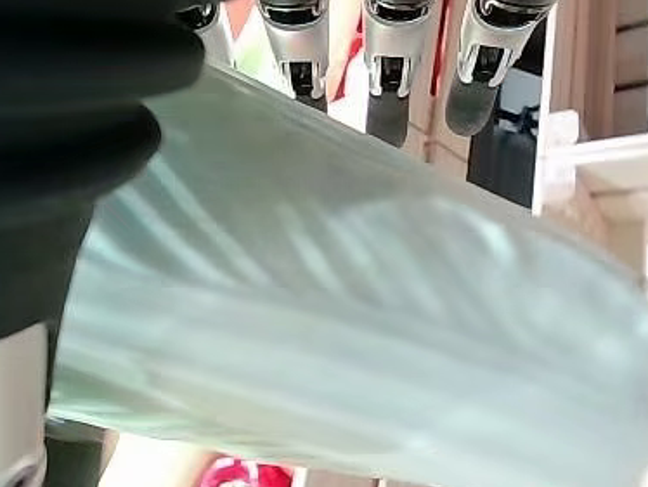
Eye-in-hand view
Is the distance from the camera to the surface at [626, 163] greater than the distance to the surface at [213, 14]? -> yes
Any idea how far the surface at [118, 392] is from the surface at [213, 14] (cm)? -> 6.5 cm
Please report the distance between the lens and the surface at [312, 167]. Measure in cm. -> 9.9 cm
Quick one: depth of the surface at [118, 392] (cm)? -> 9.5 cm
Looking at this photo, what's the depth of the surface at [51, 363] (cm)? -> 7.3 cm
Estimate how far from the lens the surface at [252, 342] is. Measure in cm. -> 9.5 cm
What depth does the camera see the surface at [127, 366] at (cm)? -> 9.3 cm
What's the spatial distance between the surface at [252, 342] and the surface at [312, 167] (cm)? -> 3.2 cm
